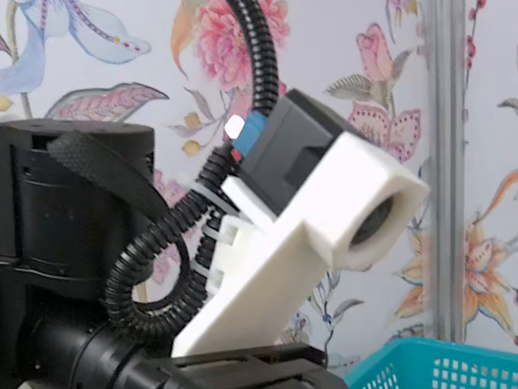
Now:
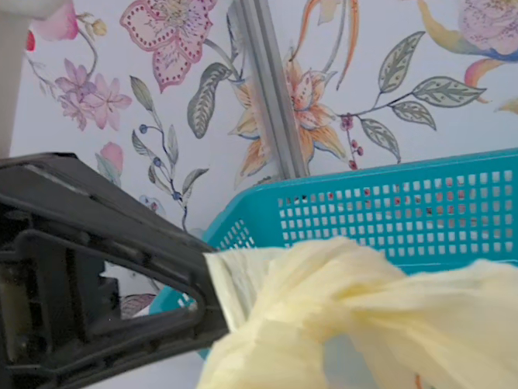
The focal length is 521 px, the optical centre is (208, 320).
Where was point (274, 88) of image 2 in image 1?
[449, 243]
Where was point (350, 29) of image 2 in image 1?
out of view
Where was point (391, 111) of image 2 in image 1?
out of view
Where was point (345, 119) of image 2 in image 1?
out of view
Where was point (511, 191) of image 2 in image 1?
out of view
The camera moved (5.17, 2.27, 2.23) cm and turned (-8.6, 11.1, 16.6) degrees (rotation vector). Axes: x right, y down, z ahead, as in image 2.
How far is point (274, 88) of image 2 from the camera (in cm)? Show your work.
Same point in image 1: (449, 243)
Lens distortion: small, but non-square pixels can throw off triangulation
Depth ≈ 81.0 cm
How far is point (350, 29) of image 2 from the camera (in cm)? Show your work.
Same point in image 1: out of view, so can't triangulate
Depth ≈ 67.0 cm
